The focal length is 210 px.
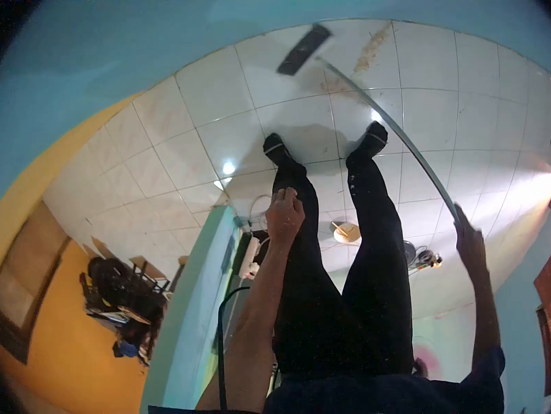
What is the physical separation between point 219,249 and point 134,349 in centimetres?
217.9

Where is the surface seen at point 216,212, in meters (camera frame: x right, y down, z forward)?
(-0.319, 0.028, 1.126)

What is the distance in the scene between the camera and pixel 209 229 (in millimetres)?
1032

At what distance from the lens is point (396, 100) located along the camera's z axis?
0.674 m

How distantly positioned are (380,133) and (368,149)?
0.089 meters

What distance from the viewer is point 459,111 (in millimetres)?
607

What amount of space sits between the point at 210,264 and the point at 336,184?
0.696 m

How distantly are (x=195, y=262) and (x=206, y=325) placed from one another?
0.280 metres

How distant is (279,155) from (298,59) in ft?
1.360

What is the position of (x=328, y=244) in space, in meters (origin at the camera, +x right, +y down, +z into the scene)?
(0.292, 0.204, 1.138)

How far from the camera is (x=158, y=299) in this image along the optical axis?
6.707 ft

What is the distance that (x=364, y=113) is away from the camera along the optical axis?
74.1cm

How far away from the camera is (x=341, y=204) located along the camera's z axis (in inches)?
41.11

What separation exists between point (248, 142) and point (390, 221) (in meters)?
0.666

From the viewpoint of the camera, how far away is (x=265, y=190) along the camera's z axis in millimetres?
1062

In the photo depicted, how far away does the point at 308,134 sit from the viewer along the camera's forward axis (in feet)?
2.804

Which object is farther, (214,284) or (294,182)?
(214,284)

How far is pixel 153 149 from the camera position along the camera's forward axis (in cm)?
97.4

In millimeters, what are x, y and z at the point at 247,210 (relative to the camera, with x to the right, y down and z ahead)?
(-157, 16, 1180)
